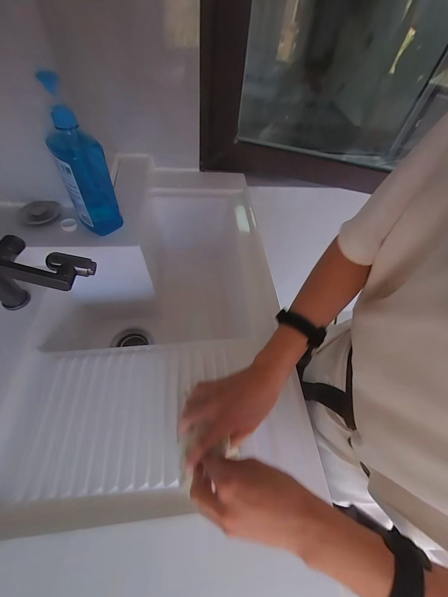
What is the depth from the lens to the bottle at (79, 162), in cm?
49.2
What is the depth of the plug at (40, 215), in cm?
56.5
